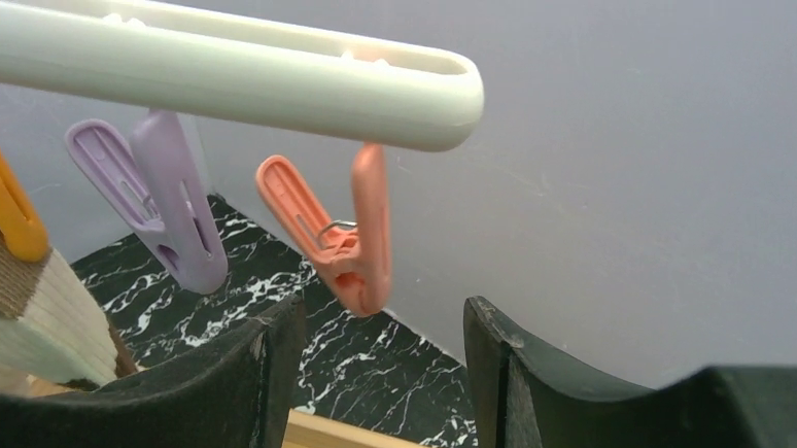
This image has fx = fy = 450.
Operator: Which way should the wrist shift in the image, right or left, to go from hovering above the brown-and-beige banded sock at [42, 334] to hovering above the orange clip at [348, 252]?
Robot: right
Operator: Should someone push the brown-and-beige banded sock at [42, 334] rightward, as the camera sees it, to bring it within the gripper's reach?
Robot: yes
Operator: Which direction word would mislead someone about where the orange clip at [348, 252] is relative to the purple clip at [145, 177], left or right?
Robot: left
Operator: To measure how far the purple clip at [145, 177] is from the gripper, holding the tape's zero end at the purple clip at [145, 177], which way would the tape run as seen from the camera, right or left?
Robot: right
